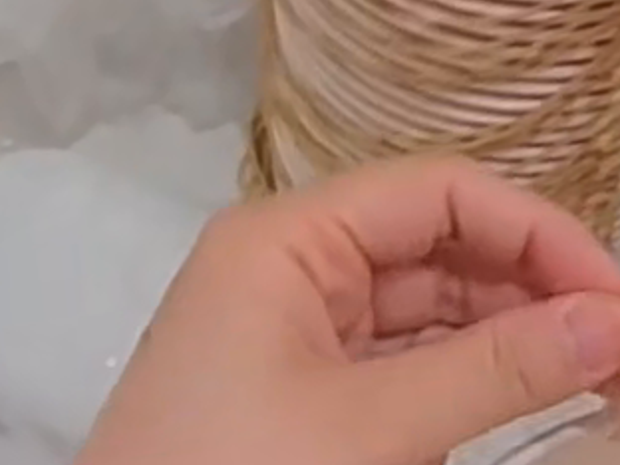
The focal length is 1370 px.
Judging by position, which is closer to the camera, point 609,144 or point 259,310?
point 259,310

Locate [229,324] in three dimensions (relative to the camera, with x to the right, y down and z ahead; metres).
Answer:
(-0.015, 0.017, 0.261)

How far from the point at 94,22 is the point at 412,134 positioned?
0.151 meters

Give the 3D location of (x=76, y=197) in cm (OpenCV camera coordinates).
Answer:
(-9.6, -1.4, 56.4)

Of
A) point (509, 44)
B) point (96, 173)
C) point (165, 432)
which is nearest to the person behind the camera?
point (165, 432)

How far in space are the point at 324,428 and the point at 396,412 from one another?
0.55 inches

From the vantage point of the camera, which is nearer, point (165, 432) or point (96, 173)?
point (165, 432)

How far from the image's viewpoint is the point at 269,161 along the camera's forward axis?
0.556 meters

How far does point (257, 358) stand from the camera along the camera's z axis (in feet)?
0.844

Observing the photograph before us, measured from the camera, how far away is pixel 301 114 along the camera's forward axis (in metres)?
0.490

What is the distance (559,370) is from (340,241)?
5.0 centimetres

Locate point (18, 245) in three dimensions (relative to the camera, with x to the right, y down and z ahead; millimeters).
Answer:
(-116, 5, 549)

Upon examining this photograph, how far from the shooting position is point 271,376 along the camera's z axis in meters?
0.255

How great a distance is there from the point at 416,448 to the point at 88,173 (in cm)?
33.9

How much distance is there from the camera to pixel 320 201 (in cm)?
27.4

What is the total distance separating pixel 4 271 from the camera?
21.25 inches

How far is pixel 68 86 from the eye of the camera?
0.546 metres

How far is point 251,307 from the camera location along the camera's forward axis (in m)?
0.262

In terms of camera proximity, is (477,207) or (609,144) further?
(609,144)

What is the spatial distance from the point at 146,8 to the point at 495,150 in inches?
6.48

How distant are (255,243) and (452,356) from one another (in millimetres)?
44

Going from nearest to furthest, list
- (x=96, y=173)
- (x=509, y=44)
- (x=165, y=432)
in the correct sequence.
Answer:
(x=165, y=432), (x=509, y=44), (x=96, y=173)

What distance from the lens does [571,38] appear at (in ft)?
1.325
